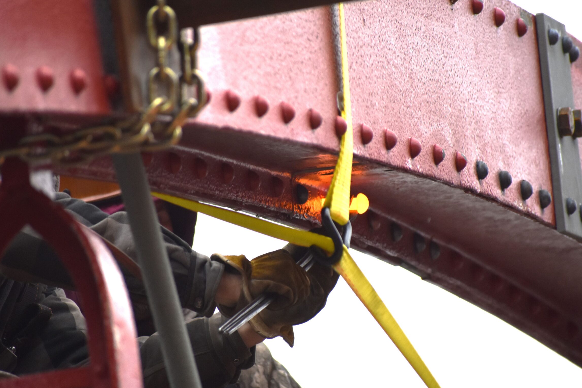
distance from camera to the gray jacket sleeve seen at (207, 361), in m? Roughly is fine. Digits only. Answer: 2.66
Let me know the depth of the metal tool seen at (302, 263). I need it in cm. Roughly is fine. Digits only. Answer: 236
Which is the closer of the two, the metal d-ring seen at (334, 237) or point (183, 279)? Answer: metal d-ring seen at (334, 237)
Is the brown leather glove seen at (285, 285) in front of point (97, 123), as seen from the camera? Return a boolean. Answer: false
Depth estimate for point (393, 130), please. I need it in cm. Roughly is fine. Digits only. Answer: 215
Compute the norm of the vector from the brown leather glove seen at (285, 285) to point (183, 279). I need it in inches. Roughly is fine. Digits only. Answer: 10
